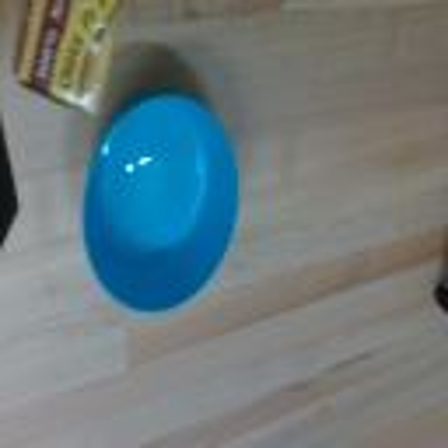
need width of the blue bowl @ column 162, row 201
I need it in mm.
Approx. 137 millimetres.

How far does the camera sit from the blue bowl @ column 162, row 201 in mm?
Approx. 422 millimetres.

